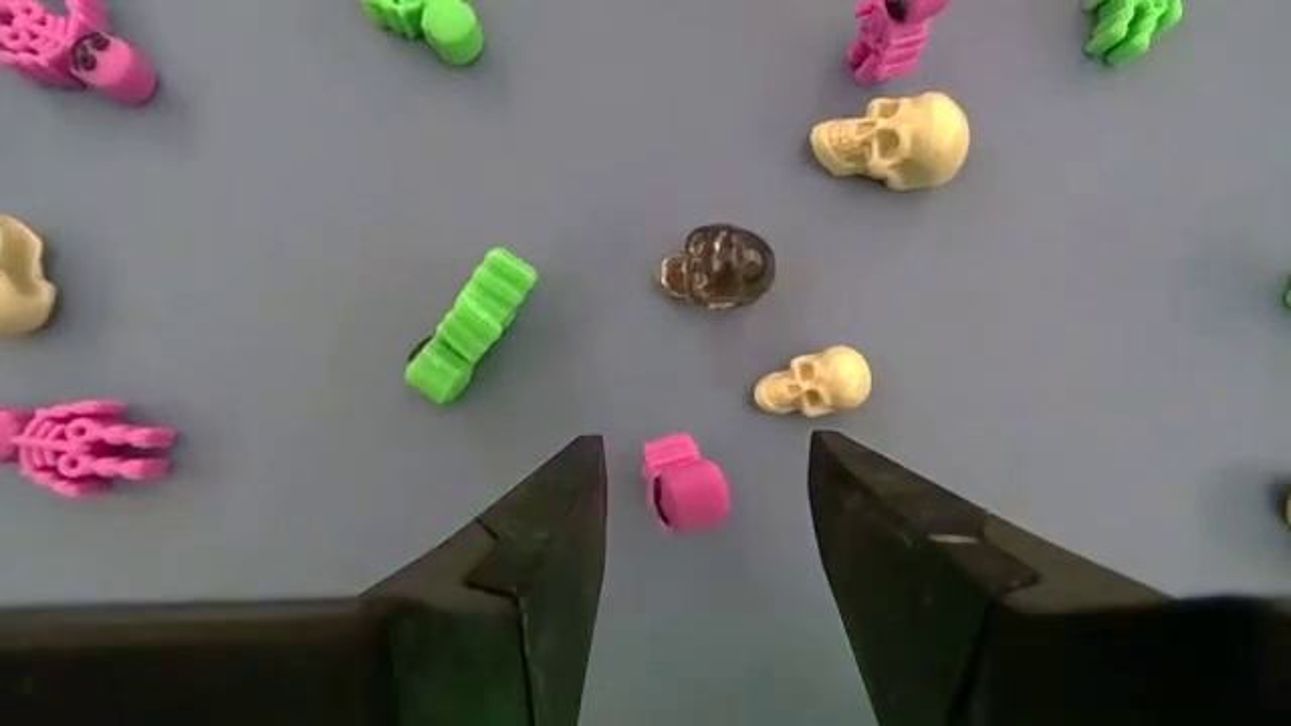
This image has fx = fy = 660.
Q: Which object has less sideways clearance from the picture's right border, the pink bone trinket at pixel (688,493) or the cream skull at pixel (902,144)?
A: the cream skull
Q: To check whether a tray fits between them, you run a ruler from the pink bone trinket toward the cream skull. Which way in the picture does it point, right or left?
A: right
